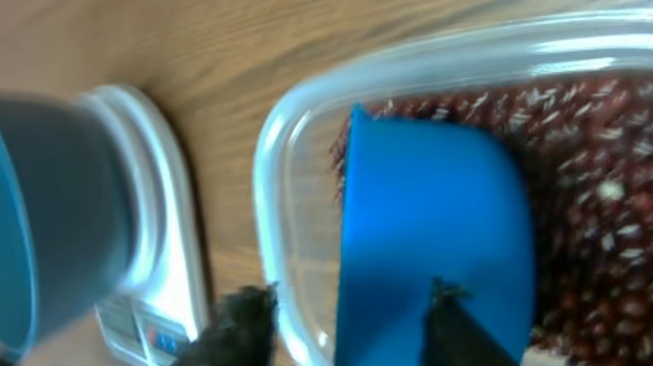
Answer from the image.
Q: Work out where to send the fingers, relative to themselves, to reach the scale at (x=152, y=316). Use millimeters.
A: left: 150 mm / down: 191 mm / forward: 187 mm
